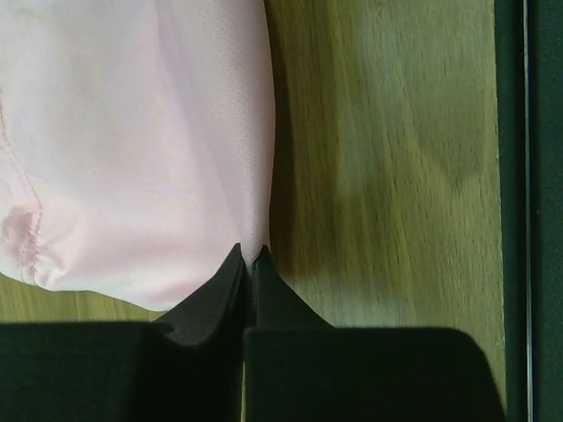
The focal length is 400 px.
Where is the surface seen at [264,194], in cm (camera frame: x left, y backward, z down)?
(0.6, -13.7, -0.6)

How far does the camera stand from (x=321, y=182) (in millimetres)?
172

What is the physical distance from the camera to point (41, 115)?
0.197 meters

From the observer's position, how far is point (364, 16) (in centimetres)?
15.5

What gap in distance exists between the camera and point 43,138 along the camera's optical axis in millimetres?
198

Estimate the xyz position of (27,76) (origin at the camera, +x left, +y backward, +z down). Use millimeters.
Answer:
(130, -196, -69)

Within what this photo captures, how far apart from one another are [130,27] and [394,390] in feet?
0.627

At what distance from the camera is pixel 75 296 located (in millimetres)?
242

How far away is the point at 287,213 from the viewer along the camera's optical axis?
0.180m

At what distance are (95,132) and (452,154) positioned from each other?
0.161 metres

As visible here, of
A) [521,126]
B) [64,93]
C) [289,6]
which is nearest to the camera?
[521,126]

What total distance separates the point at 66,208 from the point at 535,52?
0.712 ft

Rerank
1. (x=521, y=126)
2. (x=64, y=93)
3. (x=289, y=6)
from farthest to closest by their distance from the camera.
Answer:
(x=64, y=93) > (x=289, y=6) > (x=521, y=126)

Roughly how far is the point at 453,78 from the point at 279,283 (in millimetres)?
102

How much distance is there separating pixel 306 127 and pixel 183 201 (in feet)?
0.210

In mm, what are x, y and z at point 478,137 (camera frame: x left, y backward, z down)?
(-72, -147, -27)

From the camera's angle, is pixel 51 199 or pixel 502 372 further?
pixel 51 199

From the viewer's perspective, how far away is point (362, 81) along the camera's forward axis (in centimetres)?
15.9

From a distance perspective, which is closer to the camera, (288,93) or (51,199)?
(288,93)

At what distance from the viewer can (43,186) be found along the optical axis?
0.674ft

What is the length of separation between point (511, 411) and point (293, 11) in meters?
0.183

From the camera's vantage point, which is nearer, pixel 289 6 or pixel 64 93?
pixel 289 6

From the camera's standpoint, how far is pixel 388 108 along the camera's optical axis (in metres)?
0.157
